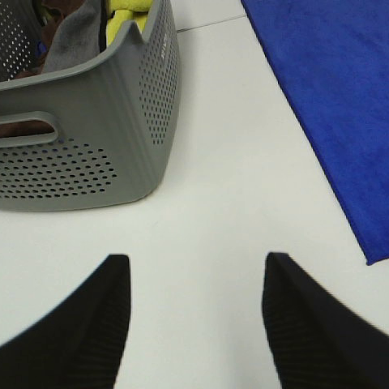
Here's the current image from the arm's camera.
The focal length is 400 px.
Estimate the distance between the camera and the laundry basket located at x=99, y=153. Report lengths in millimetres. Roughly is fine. 395
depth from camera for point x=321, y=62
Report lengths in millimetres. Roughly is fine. 573
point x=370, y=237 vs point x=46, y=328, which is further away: point x=370, y=237
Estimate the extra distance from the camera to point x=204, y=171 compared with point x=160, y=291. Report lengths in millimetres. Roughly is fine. 85
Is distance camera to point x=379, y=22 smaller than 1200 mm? yes
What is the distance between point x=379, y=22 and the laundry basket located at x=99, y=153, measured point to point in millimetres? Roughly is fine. 485
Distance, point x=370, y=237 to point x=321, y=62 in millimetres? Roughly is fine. 294
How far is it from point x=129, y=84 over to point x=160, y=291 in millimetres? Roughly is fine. 202
